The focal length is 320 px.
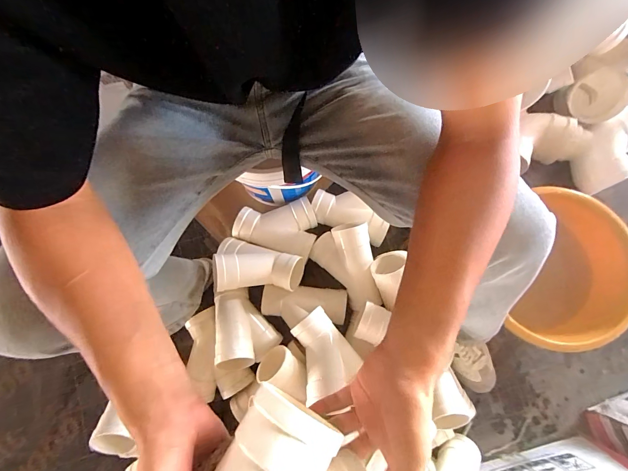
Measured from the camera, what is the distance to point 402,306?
1.032 ft

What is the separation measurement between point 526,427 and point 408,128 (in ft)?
2.62

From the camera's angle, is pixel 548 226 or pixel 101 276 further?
pixel 548 226

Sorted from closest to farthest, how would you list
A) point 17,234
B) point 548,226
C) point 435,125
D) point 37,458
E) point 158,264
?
point 17,234
point 548,226
point 435,125
point 158,264
point 37,458

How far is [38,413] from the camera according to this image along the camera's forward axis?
78.7cm

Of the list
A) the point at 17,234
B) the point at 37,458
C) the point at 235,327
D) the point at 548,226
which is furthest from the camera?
the point at 37,458

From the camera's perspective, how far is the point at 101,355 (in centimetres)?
27.7

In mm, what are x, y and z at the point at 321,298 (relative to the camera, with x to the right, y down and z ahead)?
(18, 147, 753)

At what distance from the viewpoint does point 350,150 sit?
434mm

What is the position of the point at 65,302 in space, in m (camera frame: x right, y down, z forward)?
(-0.214, 0.058, 0.277)

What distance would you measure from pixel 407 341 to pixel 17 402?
1001 millimetres

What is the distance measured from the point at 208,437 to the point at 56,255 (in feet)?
0.70

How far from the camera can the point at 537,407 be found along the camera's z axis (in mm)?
775

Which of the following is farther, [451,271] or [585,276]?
[585,276]

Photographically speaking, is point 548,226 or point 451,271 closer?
point 451,271

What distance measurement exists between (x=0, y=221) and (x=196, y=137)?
0.764ft

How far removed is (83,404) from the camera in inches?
30.73

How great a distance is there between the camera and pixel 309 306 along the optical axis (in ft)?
2.41

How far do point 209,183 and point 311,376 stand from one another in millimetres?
399

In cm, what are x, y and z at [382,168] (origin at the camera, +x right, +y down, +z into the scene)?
(8.8, -8.5, 41.2)

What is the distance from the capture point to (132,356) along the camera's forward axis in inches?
11.23

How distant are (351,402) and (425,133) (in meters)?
0.32

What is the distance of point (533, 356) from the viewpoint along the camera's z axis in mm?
798
